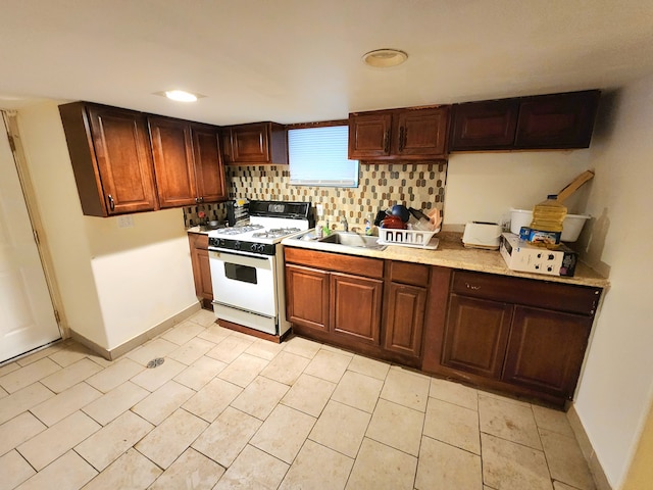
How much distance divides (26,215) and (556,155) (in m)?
4.14

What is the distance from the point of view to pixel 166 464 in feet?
4.93

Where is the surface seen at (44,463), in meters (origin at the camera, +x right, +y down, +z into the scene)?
(-1.52, 1.18, 1.51)

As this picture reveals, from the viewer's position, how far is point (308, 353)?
2439 mm

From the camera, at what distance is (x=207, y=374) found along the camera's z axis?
218 cm

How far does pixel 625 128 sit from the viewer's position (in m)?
1.56

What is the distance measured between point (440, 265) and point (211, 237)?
2.01 meters

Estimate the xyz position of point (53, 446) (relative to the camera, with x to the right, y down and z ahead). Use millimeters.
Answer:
(-1567, 1157, 1609)

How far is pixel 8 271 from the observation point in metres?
2.26

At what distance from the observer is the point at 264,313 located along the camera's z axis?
253 cm

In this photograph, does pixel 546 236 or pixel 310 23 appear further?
pixel 546 236

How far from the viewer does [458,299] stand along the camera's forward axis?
1.91 m

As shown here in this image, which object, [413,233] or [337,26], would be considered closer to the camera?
[337,26]

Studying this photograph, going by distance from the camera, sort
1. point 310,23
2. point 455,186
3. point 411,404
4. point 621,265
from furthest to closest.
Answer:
point 455,186, point 411,404, point 621,265, point 310,23

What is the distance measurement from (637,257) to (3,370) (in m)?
4.25

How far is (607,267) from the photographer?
5.18 feet

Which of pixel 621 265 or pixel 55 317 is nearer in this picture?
pixel 621 265

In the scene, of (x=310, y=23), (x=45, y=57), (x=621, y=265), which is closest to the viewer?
(x=310, y=23)

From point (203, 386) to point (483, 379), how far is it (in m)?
2.02

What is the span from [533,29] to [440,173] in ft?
4.59

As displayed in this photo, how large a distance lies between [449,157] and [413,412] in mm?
1918

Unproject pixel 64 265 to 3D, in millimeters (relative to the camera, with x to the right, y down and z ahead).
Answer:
(-2234, 179, 2393)

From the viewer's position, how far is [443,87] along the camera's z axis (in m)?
1.64
